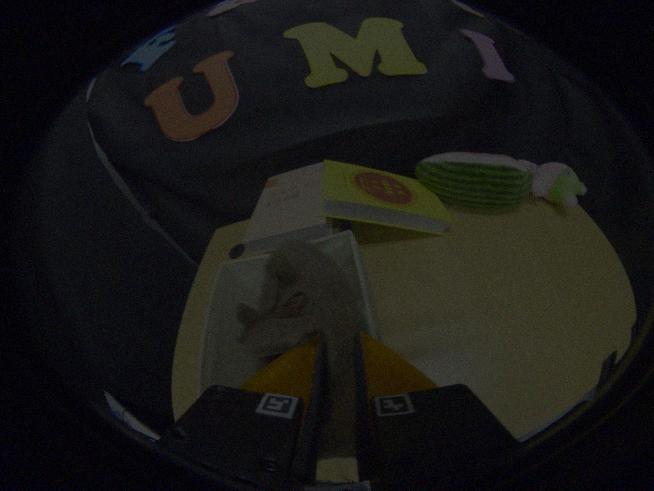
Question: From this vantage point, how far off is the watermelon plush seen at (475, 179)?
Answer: 35.2 cm

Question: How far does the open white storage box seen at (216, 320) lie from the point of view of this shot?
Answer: 22.1 cm

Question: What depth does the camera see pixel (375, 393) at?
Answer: 7.1 cm

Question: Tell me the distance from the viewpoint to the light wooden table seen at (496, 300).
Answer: 26.7 cm

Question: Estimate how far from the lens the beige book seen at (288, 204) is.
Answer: 42.1 cm

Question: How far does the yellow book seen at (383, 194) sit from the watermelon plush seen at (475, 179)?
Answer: 20.6 cm

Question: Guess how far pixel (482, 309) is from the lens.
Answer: 26.7 cm

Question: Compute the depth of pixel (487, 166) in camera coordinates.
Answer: 32.8 cm

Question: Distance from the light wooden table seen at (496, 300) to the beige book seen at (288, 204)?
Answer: 43.0 cm

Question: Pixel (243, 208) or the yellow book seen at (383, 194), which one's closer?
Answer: the yellow book seen at (383, 194)

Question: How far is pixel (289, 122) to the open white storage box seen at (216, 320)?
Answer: 57.4 cm

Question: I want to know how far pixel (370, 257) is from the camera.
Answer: 41.5 cm

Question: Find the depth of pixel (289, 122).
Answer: 51.3 cm

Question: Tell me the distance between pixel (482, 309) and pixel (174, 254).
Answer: 102.2 cm

